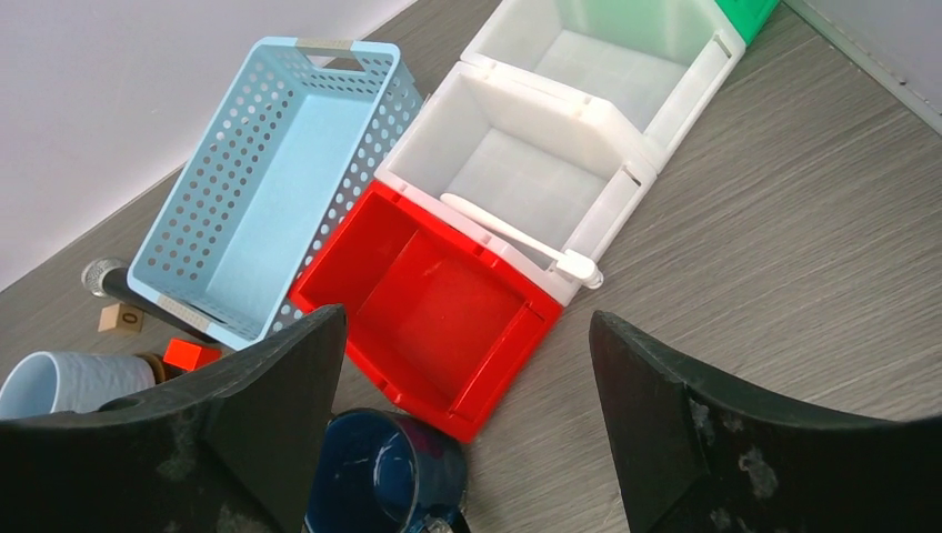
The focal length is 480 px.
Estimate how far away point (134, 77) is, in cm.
55.2
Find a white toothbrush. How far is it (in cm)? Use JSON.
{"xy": [573, 263], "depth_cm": 32.4}
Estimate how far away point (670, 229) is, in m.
0.364
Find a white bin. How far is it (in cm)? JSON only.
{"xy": [504, 144], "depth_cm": 44.5}
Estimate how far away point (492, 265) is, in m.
0.323
